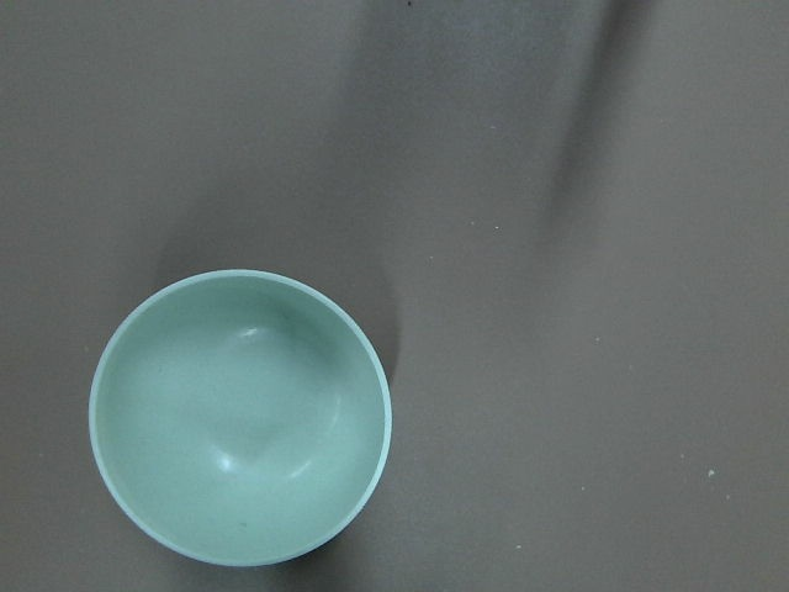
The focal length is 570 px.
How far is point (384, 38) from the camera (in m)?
0.297
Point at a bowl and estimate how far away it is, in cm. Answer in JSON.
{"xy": [239, 412], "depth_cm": 30.1}
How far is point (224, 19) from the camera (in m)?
0.295
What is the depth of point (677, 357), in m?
0.311
